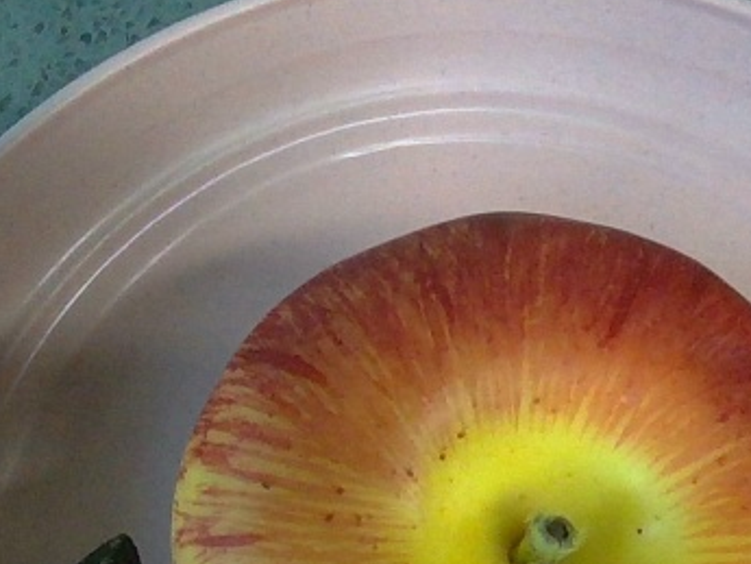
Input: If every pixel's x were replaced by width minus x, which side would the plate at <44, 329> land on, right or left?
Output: Right.
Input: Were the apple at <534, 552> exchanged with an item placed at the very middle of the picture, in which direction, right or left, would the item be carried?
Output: Right.
